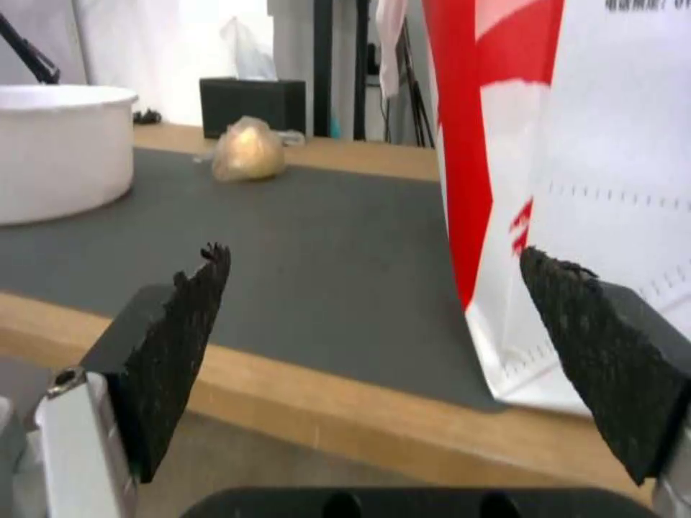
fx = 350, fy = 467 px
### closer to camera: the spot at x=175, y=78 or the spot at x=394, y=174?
Looks like the spot at x=394, y=174.

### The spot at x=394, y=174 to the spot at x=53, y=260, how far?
About 18.6 inches apart.

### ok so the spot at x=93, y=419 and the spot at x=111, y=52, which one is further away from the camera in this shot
The spot at x=111, y=52, I'd say.

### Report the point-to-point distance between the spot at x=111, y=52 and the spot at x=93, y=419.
Straight line: 44.5 inches.

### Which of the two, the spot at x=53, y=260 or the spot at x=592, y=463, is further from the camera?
The spot at x=53, y=260 is the farther one.

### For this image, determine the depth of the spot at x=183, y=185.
It's 20.7 inches away.

